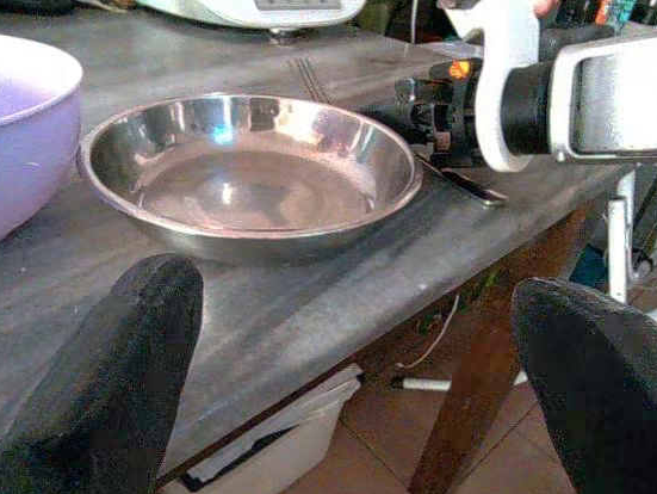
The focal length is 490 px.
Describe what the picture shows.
A shiny round metal dish sits on a grey tabletop beside a pale purple bowl, with two dark gripper fingers in the foreground and a white-and-black robot arm reaching in from the right.
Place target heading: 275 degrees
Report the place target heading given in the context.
275 degrees
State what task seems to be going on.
Robot arms seem to be handling dishes or utensils on a table, though the exact task isn't clear.
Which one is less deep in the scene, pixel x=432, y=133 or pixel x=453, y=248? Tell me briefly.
Between pixel x=453, y=248 and pixel x=432, y=133, the nearer to the camera turns out to be pixel x=453, y=248.
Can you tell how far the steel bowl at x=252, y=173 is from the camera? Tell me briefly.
Relative to the camera, the steel bowl at x=252, y=173 sits at a depth of 27cm.
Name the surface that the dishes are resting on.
They are on a grey, streaked tabletop.
